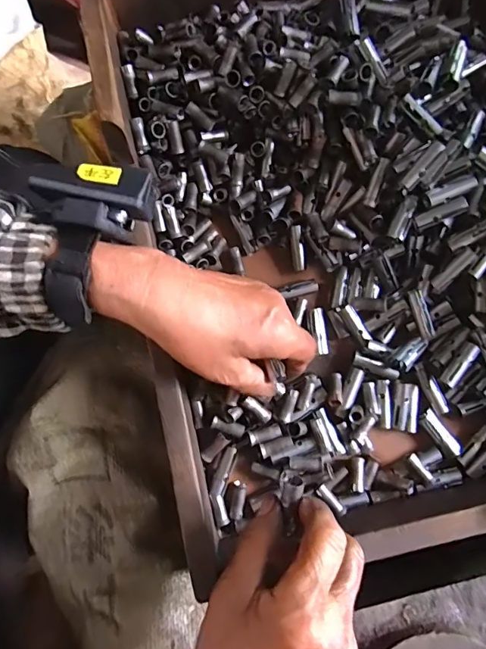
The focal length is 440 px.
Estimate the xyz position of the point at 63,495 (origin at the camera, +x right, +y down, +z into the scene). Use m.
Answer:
(-0.137, 0.130, 0.346)

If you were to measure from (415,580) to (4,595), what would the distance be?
47.1cm

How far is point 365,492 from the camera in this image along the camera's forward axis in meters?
0.34

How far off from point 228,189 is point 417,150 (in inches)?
5.80

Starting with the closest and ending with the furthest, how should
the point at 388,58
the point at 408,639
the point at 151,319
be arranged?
the point at 151,319
the point at 408,639
the point at 388,58

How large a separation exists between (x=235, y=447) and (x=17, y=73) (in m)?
0.55

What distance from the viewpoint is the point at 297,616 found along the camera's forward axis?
0.21 meters

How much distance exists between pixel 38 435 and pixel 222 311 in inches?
7.51

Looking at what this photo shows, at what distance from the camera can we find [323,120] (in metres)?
0.34

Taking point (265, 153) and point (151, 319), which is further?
point (265, 153)

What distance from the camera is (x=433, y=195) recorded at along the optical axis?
1.042ft

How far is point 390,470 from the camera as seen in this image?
0.34 meters

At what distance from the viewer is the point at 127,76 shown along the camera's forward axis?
343 mm

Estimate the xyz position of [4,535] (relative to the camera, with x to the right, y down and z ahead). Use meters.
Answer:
(-0.299, 0.262, 0.568)

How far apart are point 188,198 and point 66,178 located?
0.12 metres

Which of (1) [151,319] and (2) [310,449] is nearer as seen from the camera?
(1) [151,319]

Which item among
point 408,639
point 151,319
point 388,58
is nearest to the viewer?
point 151,319

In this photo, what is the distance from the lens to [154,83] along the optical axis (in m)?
0.34

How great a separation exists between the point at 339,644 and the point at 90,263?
9.13 inches

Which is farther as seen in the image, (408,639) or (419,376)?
(419,376)

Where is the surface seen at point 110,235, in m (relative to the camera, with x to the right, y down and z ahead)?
(-0.080, -0.054, 0.267)

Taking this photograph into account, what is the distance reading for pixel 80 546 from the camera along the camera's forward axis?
1.111 ft

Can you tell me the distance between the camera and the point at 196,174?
357 millimetres
